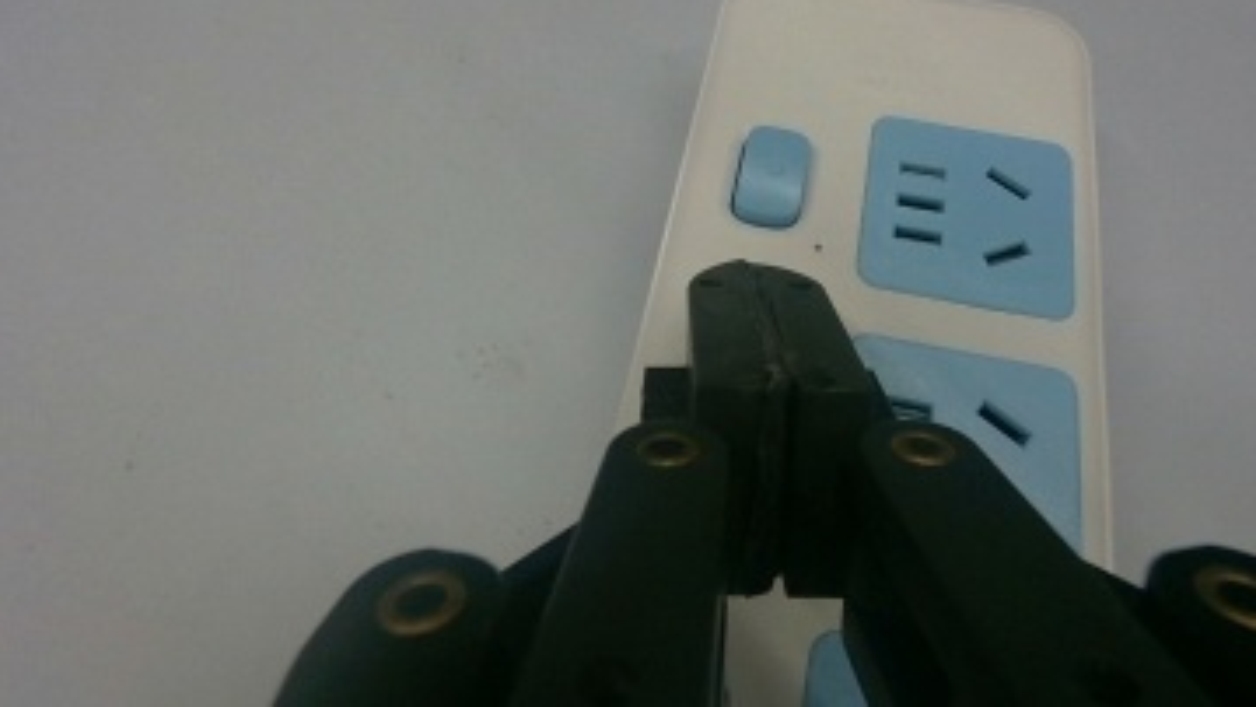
In terms of width, is the blue button at 778,148 smaller than 30 mm?

yes

Toward the power strip at 886,173, how far does the blue button at 778,148 need to go in each camera direction: left/right, up/down, forward/back? Measure in millimetres.

18 mm to the right / 4 mm down / 1 mm back

